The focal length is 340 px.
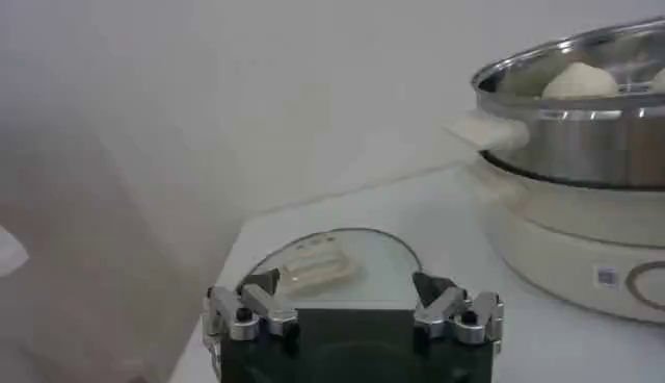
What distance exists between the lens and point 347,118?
0.662 meters

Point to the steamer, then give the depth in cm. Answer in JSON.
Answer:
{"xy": [582, 125], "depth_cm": 25.6}

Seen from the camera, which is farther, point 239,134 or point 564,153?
point 239,134

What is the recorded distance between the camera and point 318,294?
0.476 metres

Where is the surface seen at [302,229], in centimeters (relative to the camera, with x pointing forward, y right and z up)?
(65.3, -5.2, -7.1)

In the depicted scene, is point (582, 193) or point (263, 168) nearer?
point (582, 193)

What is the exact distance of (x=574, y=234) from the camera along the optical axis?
310 mm

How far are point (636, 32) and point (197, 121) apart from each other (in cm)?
68.6

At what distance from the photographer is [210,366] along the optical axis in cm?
41.4

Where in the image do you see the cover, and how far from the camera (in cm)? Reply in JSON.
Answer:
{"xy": [333, 262], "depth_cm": 46.6}

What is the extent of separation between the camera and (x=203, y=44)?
24.35 inches

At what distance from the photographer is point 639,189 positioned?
0.824 ft

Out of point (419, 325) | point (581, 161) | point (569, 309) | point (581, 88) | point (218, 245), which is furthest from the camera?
point (218, 245)

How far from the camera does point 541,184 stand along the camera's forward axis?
30.1 cm

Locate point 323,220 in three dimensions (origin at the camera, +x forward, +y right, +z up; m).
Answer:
(0.658, -0.013, -0.053)

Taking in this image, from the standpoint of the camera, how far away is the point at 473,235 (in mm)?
490

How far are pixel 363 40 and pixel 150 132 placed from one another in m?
0.462

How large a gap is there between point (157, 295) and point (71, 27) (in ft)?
2.080

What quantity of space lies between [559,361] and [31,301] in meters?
1.211
